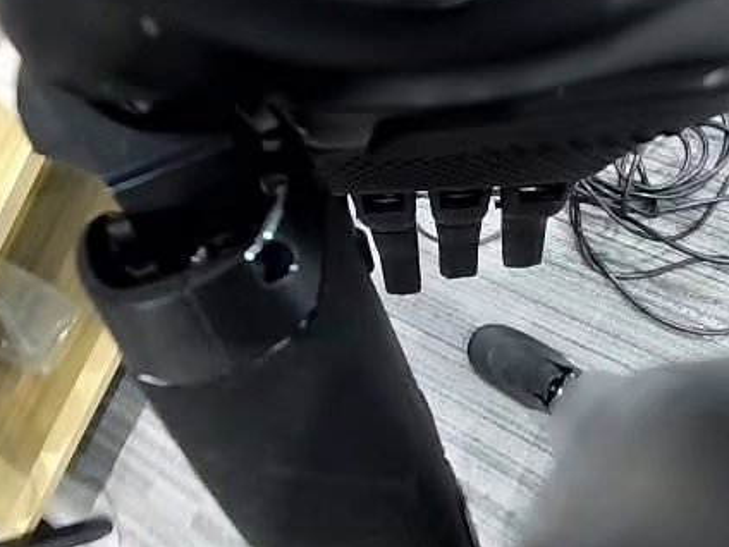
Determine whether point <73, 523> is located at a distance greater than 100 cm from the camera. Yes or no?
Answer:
No.
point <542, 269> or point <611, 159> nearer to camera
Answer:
Point <611, 159>.
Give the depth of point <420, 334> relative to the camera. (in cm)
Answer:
About 64.6 cm.
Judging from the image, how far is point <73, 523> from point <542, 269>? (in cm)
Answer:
About 66.8 cm.
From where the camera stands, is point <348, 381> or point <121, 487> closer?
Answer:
Point <348, 381>.
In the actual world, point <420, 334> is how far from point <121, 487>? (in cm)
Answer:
About 49.7 cm.
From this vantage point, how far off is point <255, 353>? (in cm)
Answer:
About 6.8 cm.
